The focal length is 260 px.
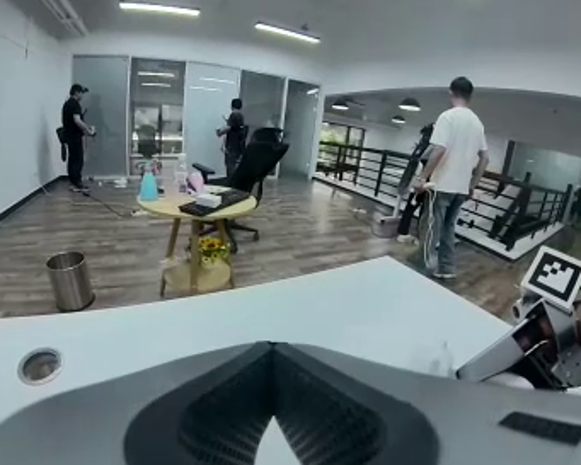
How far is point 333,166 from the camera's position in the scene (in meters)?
5.971

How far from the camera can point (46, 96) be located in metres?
2.715

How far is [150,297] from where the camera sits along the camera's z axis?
5.023ft

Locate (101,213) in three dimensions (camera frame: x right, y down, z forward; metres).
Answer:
(-2.250, -0.201, 2.616)

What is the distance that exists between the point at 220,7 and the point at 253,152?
4.304 meters

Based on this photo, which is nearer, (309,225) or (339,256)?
(339,256)

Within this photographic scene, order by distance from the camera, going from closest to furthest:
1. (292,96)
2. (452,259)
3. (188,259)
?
1. (188,259)
2. (452,259)
3. (292,96)

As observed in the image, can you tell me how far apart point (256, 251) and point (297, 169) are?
4051 mm

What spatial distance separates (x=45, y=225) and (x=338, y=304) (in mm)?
3145

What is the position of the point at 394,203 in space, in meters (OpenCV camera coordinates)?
(1.893, -0.512, 4.523)

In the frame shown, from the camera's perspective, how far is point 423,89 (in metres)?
3.583

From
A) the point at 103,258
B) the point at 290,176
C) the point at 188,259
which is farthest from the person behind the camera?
the point at 290,176

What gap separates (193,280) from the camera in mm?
1209

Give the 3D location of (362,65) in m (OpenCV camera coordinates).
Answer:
(1.443, -3.234, 4.391)

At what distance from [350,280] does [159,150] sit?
5101mm

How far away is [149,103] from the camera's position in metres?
4.104

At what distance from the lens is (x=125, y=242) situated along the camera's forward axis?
2.120 meters

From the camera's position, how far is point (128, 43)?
343.8cm

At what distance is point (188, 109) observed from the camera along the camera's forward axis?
4.463 metres

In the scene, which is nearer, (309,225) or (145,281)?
(145,281)

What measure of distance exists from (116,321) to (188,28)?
215.71 inches

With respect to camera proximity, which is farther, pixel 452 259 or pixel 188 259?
pixel 452 259

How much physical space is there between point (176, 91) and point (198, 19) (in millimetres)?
1466
